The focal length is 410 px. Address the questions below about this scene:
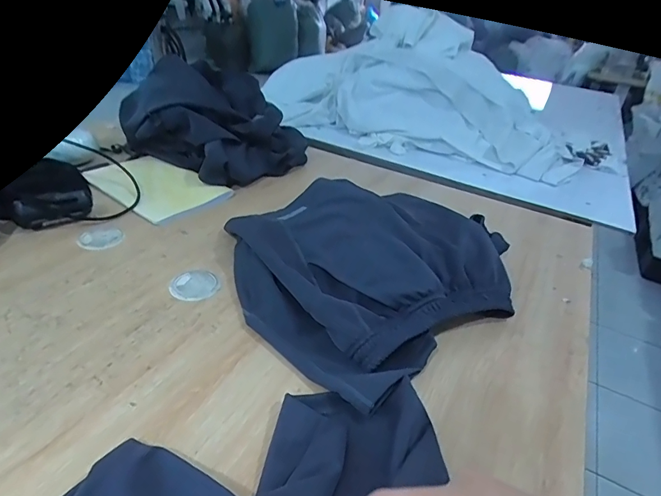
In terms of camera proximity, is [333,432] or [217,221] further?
[217,221]

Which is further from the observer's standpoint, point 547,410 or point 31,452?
point 547,410

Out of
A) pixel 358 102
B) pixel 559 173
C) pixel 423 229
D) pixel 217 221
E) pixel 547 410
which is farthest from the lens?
pixel 358 102

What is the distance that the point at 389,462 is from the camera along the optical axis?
371 millimetres

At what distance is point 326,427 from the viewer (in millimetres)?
392

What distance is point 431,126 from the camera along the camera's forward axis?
1.123m

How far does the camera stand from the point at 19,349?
455mm

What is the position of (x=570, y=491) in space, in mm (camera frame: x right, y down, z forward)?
(217, 220, 374)

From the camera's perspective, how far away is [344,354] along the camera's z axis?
47.2 centimetres

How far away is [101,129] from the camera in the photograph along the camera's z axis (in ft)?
3.555

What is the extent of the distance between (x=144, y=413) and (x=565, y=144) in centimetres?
123.5

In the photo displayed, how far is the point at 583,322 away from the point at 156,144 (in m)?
0.857

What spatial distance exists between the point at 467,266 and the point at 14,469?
53.5 centimetres

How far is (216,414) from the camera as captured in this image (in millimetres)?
412

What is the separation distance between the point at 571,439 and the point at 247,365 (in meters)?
0.352

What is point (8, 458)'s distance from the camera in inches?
14.07

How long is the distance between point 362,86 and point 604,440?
134.5 centimetres

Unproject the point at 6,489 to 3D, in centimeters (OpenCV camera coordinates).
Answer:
(-26.4, 19.7, 33.7)

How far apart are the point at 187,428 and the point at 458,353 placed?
31.8 centimetres

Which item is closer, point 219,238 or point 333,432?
point 333,432

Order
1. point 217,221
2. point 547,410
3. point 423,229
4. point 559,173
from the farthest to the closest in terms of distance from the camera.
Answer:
point 559,173 → point 217,221 → point 423,229 → point 547,410

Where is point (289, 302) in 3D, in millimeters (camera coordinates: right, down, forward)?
(-51, 68, 520)

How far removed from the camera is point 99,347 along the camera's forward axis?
469 millimetres
